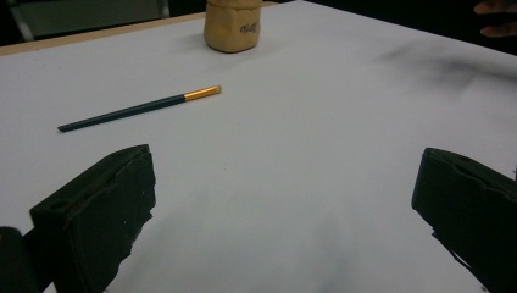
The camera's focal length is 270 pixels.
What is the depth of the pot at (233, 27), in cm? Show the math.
Actual span ≈ 8.1 cm
Edge pixels: (204, 26), (260, 26)
Apparent span = 260 - 204 = 56 px
Depth = focal length × actual span / apparent span = 270 × 8.1 / 56 = 39.1 cm
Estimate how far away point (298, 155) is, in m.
0.223
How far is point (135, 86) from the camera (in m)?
0.289
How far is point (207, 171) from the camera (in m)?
0.200
